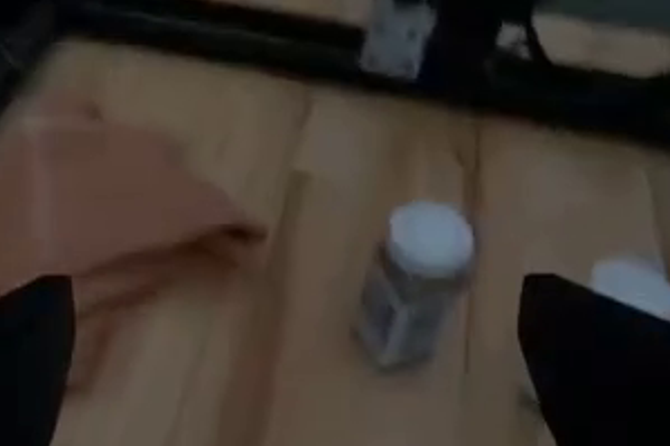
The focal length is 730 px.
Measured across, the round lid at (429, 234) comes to 4 centimeters.
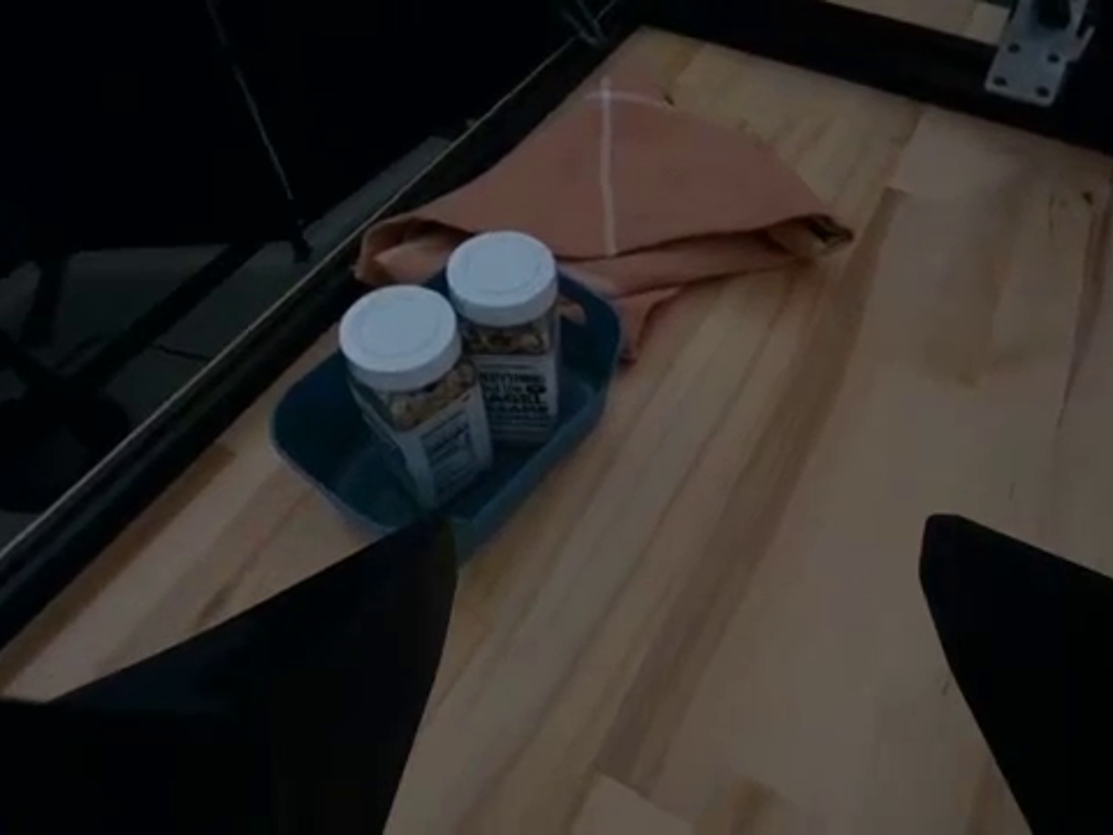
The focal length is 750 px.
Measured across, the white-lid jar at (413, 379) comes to 5 centimeters.
